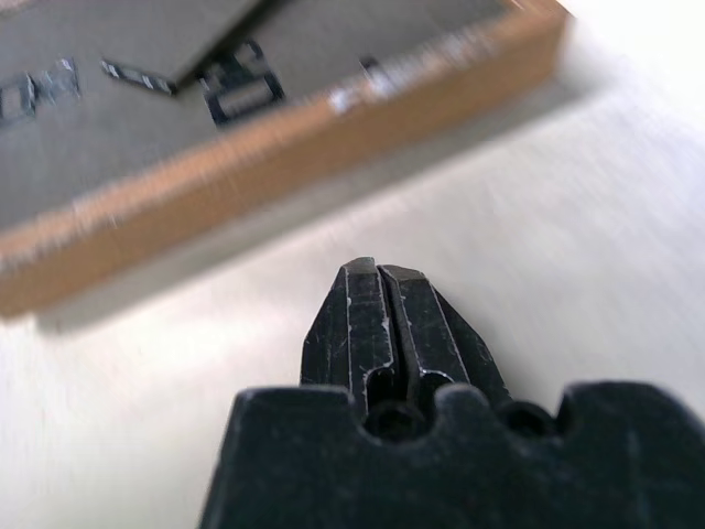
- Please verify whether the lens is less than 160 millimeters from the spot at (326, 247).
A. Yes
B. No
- A
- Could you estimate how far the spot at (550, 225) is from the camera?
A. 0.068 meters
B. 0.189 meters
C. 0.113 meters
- C
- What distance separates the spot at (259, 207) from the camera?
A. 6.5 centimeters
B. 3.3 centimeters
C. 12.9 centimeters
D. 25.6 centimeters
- C
